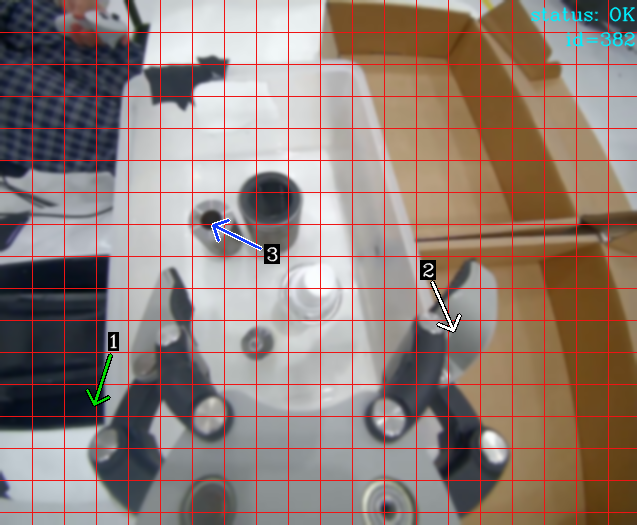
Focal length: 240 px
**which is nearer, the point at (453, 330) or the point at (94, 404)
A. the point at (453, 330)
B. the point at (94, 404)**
A. the point at (453, 330)

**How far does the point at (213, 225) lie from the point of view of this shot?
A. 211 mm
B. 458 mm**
A. 211 mm

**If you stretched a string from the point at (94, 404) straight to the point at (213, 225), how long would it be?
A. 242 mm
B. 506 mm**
B. 506 mm

